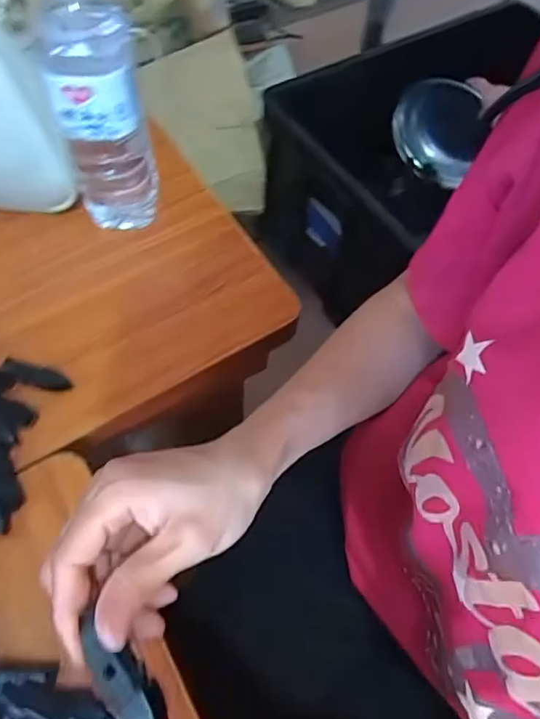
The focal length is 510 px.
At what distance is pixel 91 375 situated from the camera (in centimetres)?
38.1

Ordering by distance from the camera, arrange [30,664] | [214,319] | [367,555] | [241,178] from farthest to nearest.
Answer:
1. [241,178]
2. [214,319]
3. [367,555]
4. [30,664]

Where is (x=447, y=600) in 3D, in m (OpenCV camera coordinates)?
(0.081, 0.110, 0.248)

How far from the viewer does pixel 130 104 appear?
0.340m

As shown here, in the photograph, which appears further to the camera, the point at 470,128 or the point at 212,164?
the point at 212,164

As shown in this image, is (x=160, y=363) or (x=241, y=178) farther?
(x=241, y=178)

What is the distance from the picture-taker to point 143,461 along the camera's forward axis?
0.786ft

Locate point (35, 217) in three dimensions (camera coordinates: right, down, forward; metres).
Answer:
(-0.211, -0.128, 0.443)

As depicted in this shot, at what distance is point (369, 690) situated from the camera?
1.239 ft

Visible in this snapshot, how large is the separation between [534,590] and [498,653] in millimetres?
44

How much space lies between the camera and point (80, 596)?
0.715ft

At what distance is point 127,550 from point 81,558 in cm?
4.5

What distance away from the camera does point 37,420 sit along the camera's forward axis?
362 mm

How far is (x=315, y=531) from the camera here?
430 millimetres

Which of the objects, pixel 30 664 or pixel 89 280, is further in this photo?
pixel 89 280

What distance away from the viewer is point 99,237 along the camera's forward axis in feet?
1.443

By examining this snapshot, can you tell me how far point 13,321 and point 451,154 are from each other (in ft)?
2.727

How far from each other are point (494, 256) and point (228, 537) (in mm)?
172

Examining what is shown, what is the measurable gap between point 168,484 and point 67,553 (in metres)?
0.050

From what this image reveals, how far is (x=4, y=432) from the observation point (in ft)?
1.138

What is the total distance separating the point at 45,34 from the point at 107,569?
345 mm

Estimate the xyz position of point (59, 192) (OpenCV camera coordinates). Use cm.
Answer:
(-18.5, -14.7, 43.3)

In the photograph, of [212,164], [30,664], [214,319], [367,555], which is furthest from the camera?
[212,164]
